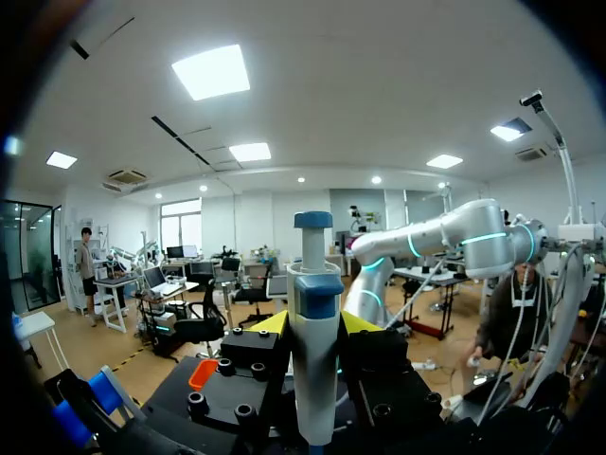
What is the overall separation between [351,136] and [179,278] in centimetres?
311.0

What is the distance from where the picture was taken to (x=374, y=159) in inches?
142.62

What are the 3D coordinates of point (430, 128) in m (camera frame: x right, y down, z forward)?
(1.679, -1.560, 2.212)

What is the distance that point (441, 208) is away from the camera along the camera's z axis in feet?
18.56

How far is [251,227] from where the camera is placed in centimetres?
511.4

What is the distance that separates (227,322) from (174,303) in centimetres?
88.4

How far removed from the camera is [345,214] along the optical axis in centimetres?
552.7

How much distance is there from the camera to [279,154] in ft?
10.63

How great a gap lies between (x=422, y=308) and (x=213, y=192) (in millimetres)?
5429

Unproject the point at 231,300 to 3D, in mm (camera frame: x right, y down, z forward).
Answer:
(-1541, 1202, 3462)

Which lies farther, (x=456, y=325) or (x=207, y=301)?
(x=456, y=325)

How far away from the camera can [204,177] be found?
11.539ft

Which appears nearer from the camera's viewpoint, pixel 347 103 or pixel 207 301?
pixel 207 301

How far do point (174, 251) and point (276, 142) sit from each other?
4.58 m

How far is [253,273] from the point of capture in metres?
3.66

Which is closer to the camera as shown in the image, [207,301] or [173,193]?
[207,301]

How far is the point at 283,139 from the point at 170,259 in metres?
4.80

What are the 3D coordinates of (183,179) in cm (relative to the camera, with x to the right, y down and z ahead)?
(-271.7, -121.1, 345.8)

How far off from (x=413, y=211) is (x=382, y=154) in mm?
2968

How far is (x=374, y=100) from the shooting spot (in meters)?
1.76

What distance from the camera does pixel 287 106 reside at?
1.88 metres

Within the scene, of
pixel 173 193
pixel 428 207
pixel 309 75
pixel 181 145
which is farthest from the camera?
pixel 428 207

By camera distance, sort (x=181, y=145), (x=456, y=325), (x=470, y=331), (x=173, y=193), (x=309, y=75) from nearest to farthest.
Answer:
1. (x=309, y=75)
2. (x=470, y=331)
3. (x=456, y=325)
4. (x=181, y=145)
5. (x=173, y=193)
